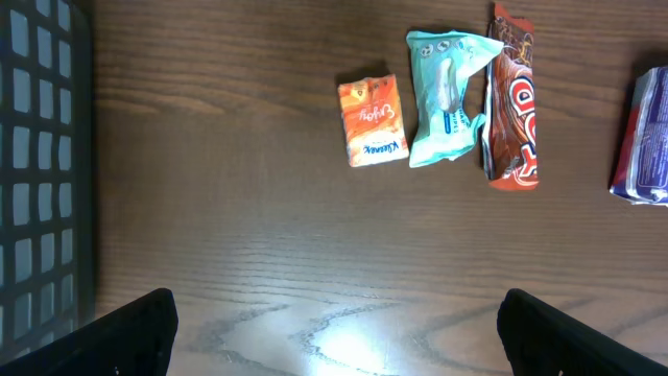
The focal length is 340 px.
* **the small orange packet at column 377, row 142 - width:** 49 mm
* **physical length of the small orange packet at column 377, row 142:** 75 mm
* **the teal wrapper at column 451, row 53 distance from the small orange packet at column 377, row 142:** 97 mm
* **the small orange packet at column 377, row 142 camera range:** 290 mm
